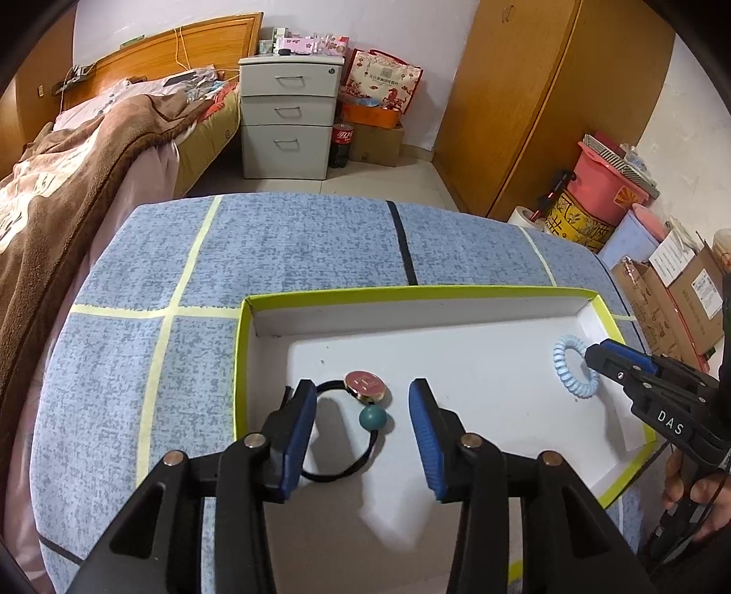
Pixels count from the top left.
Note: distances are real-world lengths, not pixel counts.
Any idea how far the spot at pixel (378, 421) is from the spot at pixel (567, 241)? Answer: ~34.1 cm
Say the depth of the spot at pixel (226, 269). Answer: ~17.1 cm
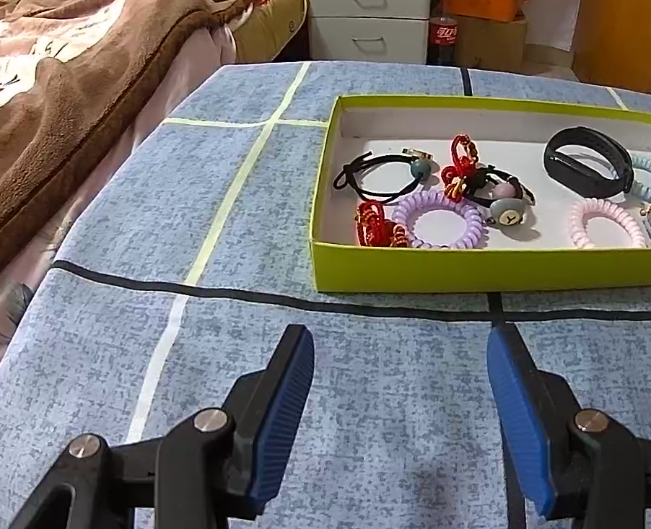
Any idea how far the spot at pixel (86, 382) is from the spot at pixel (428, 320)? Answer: ~17.0 cm
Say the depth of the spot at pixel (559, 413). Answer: ~7.7 cm
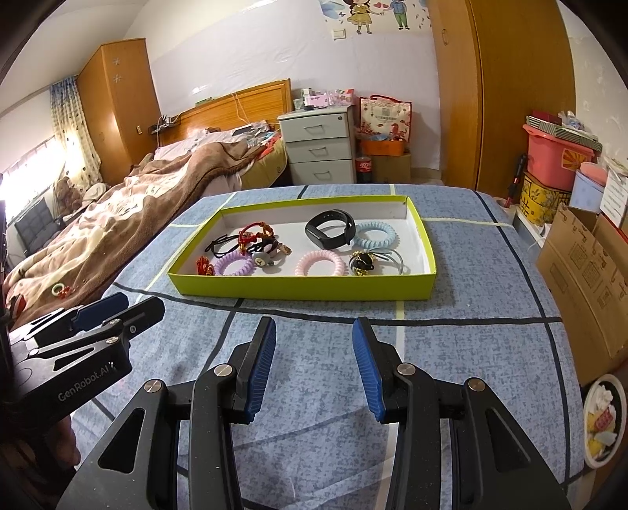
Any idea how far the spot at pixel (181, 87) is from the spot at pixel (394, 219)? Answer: ~244.2 cm
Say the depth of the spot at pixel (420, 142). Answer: ~147.5 cm
